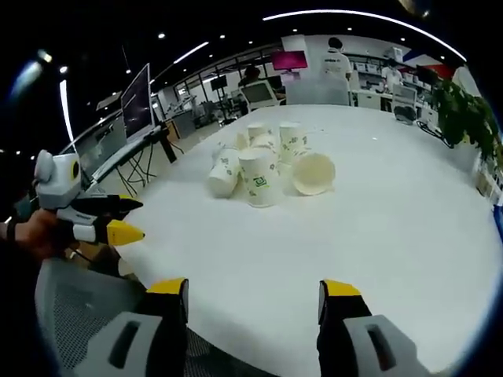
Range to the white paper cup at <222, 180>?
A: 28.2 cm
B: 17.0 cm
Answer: A
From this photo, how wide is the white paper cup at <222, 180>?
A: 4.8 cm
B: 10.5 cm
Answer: A
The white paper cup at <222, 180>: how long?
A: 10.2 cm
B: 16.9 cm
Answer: A
